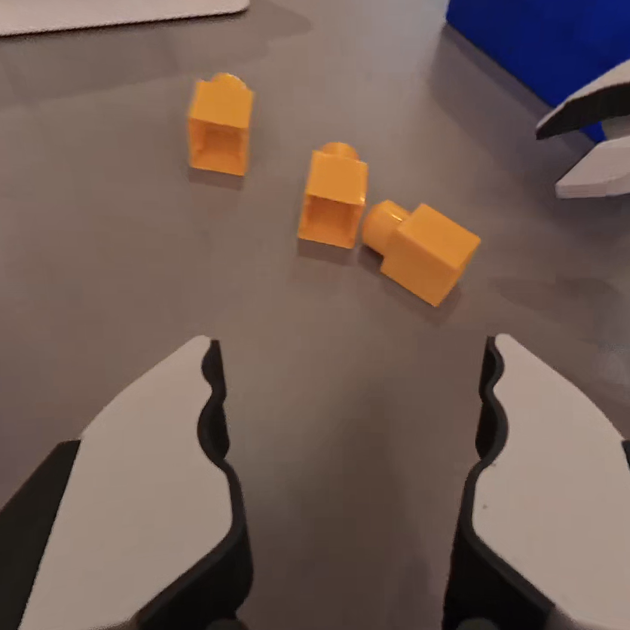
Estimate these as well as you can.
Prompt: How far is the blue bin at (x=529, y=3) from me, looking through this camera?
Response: Close to 419 millimeters.

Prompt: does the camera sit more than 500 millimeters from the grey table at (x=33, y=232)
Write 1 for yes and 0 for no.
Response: 0

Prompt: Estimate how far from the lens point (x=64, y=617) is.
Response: Looks like 60 millimeters.

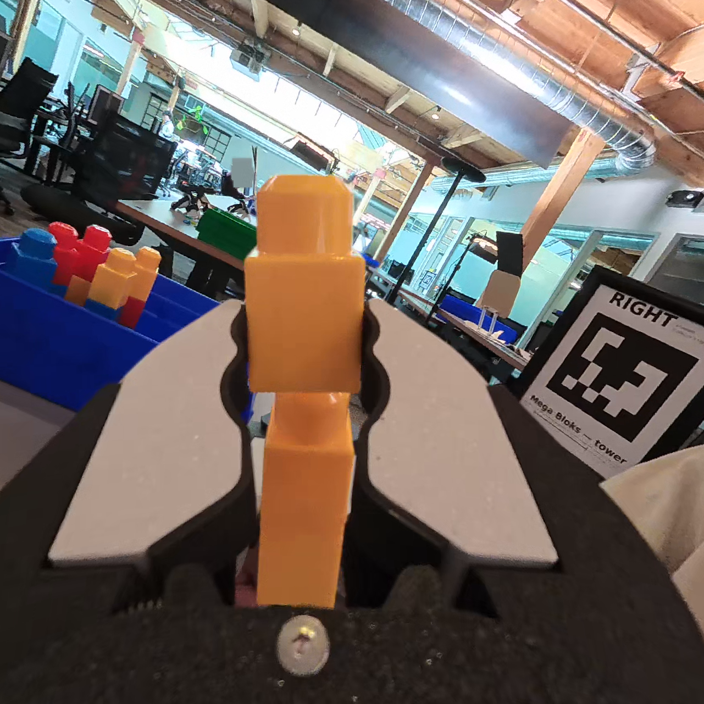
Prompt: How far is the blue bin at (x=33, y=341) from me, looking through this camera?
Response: Close to 358 millimeters.

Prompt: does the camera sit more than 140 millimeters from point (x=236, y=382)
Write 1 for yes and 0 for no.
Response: 0

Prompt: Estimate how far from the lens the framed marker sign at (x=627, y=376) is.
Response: Looks like 737 millimeters.

